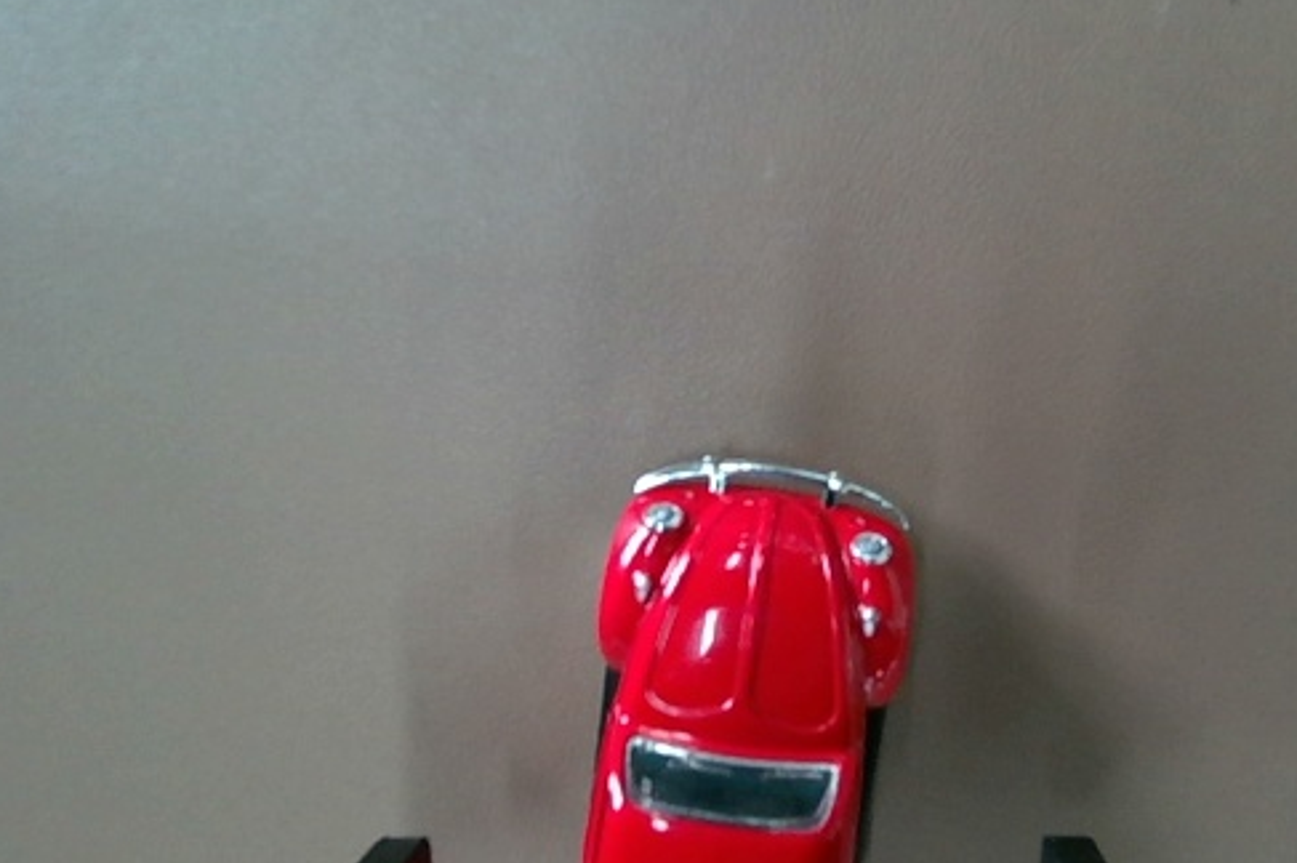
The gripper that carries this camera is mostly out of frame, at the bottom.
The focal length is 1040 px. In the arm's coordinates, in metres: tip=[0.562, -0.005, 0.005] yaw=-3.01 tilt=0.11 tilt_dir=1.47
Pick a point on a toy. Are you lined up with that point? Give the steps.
Toy: at (731, 805)
Going straight down, the gripper lands at: (739, 859)
Gap right in the picture ≈ 0.002 m
Gap up in the picture ≈ 0.023 m
Picture right, in the arm's axes = (cos(yaw), sin(yaw)) = (cos(-3.01), sin(-3.01)) = (-0.991, -0.131)
Picture up, in the arm's axes = (-sin(yaw), cos(yaw)) = (0.131, -0.991)
Move = gap right × picture right + gap up × picture up = 0.002 × (-0.991, -0.131) + 0.023 × (0.131, -0.991) = (0.001, -0.023) m
New position = tip + move = (0.562, -0.005) + (0.001, -0.023) = (0.563, -0.028) m
Length of the move = √(0.001² + (-0.023)²) = 0.023 m
Lined up (within 0.02 m)? 0.023 ≥ 0.02, so no
